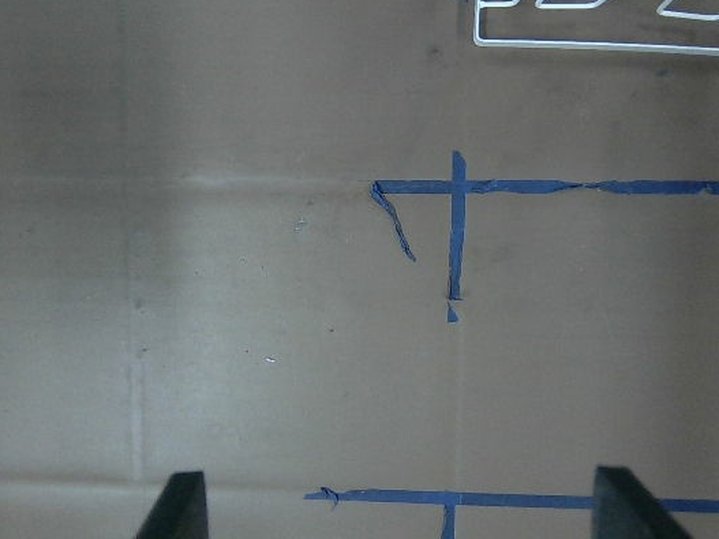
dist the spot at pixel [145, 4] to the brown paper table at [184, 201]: 14.8 centimetres.
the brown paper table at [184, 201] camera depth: 47.9 centimetres.
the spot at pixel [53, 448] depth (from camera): 50.6 centimetres.
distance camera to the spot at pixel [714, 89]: 45.4 centimetres.
